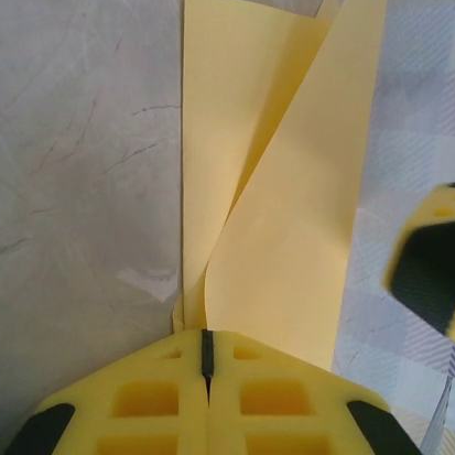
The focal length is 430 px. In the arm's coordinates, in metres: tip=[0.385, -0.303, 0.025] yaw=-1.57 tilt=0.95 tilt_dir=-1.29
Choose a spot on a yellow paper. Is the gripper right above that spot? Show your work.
Yellow paper: pixel (275, 270)
Spot straight below the gripper: (189, 347)
Offset right in the picture ~ 0.033 m
Offset up in the picture ~ 0.008 m
Picture right, in the arm's axes = (cos(yaw), sin(yaw)) = (cos(-1.57), sin(-1.57)) = (0.001, -1.000)
Picture up, in the arm's axes = (-sin(yaw), cos(yaw)) = (1.000, 0.001)
Move = offset right * picture right + offset up * picture up = 0.033 * (0.001, -1.000) + 0.008 * (1.000, 0.001) = (0.008, -0.033) m
Goal = tip + move = (0.385, -0.303) + (0.008, -0.033) = (0.393, -0.336) m
Length of the move = sqrt(0.008**2 + (-0.033)**2) = 0.034 m
Lined up (within 0.02 m)? 0.034 >= 0.02, so no
